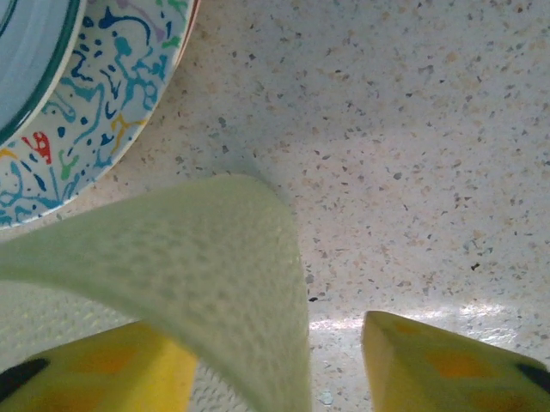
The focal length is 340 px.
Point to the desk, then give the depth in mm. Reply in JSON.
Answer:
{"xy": [413, 130], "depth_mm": 138}

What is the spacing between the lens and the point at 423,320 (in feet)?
0.527

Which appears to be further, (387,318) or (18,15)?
(18,15)

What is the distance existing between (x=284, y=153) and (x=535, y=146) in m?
0.103

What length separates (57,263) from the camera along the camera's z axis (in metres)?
0.046

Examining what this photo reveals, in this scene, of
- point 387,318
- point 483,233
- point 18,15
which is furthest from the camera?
point 483,233

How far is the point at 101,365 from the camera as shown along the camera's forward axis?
66 mm

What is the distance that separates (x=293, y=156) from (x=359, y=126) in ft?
0.100

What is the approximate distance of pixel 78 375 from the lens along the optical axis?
0.197 feet

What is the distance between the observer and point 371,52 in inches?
5.22

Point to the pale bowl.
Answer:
(207, 258)

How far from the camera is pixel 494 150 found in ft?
0.449

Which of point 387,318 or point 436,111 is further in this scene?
point 436,111

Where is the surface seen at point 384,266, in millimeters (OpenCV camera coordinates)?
(51, 28, 156)

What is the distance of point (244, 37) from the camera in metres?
0.137

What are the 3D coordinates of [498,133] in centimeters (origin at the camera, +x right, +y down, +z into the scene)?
(9.1, -2.9, 13.5)

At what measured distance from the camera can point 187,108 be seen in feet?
0.482

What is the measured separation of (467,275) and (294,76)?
0.388 feet

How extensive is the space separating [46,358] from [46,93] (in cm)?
8.9
